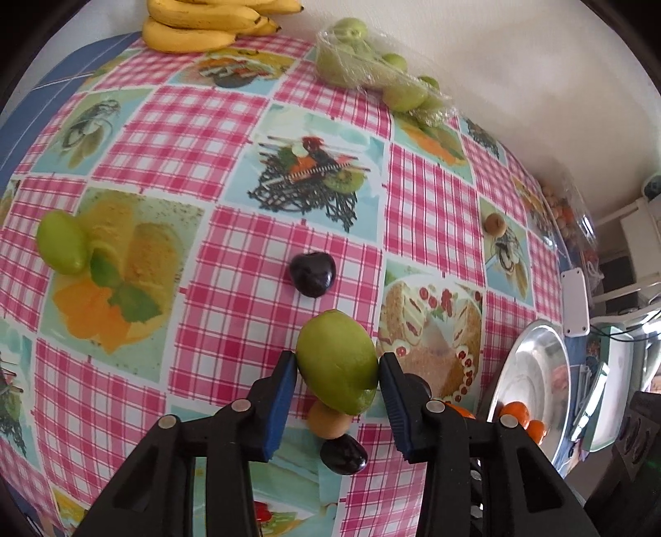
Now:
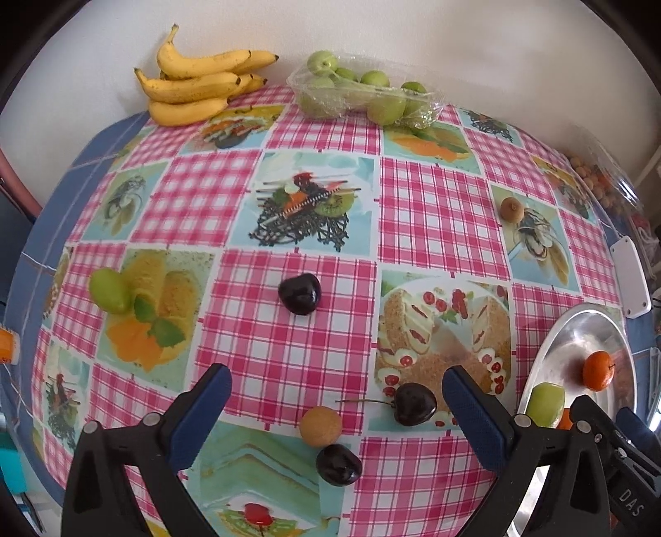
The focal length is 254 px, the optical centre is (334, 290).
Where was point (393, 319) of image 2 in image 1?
[393, 310]
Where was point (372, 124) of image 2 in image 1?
[383, 106]
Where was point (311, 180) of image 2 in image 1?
[321, 147]
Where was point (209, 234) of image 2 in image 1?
[197, 183]
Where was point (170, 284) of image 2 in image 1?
[141, 240]
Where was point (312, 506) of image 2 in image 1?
[311, 495]
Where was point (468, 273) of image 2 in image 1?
[455, 275]
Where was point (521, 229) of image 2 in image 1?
[497, 243]
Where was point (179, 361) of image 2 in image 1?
[153, 342]
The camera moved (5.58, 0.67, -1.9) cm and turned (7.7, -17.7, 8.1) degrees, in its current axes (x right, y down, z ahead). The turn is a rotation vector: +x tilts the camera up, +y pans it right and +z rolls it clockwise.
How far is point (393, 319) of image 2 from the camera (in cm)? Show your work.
Match in image 1: (393, 310)
Lens distortion: small
Without the rotation = (393, 310) rotated by (-7.7, 17.7, -8.1) degrees = (493, 334)
Shift in x = 493 − 393 = 100 px
Pixels from centre = 493 − 334 = 159 px
Depth = (focal length × move right − pixels from centre × move ahead) / shift = (254 × 5.58 − 159 × (-1.9)) / 100 = (1417.32 − (-302.1)) / 100 = 1719.42 / 100 = 17.2 cm
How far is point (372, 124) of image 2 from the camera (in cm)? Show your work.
Match in image 1: (383, 106)
Lens distortion: too large to triangulate
Estimated depth ≈ 25.4 cm
